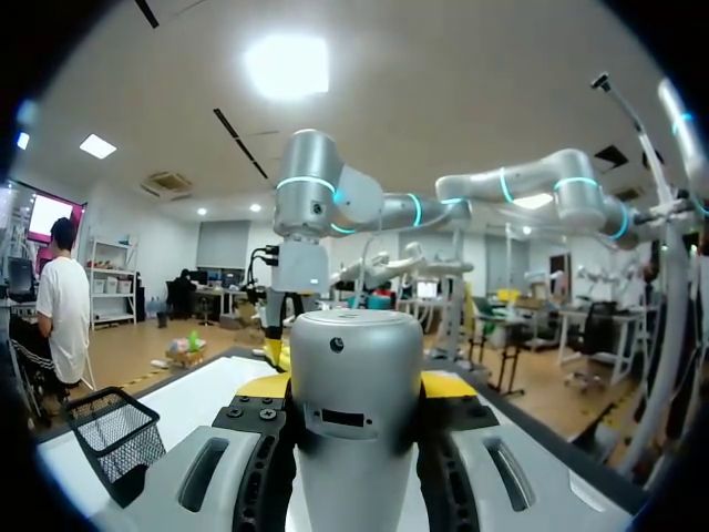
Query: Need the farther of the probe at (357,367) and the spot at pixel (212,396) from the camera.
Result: spot at pixel (212,396)
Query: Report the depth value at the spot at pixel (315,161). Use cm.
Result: 34.5
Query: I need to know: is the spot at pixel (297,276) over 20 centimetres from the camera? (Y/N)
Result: Y
